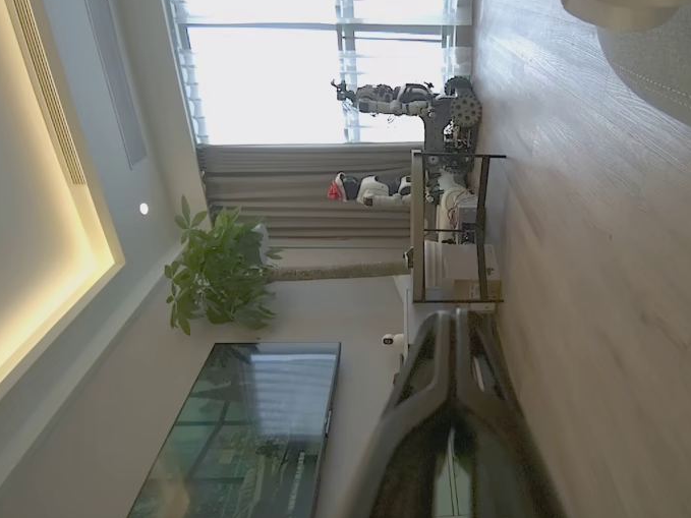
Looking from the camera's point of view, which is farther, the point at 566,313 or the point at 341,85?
the point at 341,85

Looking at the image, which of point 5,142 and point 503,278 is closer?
point 503,278

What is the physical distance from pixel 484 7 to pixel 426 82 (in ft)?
2.144

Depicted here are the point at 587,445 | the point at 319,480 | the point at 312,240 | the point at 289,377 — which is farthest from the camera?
the point at 312,240

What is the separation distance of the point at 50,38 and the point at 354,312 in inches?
92.08

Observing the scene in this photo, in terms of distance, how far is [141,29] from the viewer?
3.811m

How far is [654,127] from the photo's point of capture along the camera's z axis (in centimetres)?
86.2

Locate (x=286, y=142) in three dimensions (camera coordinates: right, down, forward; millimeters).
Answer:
(-450, -915, 4147)

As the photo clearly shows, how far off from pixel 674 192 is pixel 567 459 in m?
1.033

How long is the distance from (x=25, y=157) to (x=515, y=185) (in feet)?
8.982

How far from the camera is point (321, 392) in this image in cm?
266.9

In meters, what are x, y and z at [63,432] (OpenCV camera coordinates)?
(-1.398, 0.873, 2.892)

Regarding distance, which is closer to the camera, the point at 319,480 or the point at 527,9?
the point at 527,9

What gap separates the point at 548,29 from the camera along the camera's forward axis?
1.551 metres

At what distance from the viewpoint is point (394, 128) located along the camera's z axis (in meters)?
3.906

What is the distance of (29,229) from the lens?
3223 millimetres

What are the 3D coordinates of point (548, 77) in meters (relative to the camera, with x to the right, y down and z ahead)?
(0.663, -0.602, 1.572)

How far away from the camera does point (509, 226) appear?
2.291 m

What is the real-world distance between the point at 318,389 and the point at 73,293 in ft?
5.758

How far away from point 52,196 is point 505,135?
106.68 inches

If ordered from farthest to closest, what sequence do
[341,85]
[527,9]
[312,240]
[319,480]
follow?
[312,240], [341,85], [319,480], [527,9]

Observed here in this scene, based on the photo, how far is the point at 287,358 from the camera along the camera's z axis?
292.2cm

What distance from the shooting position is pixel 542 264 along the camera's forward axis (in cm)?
173.0
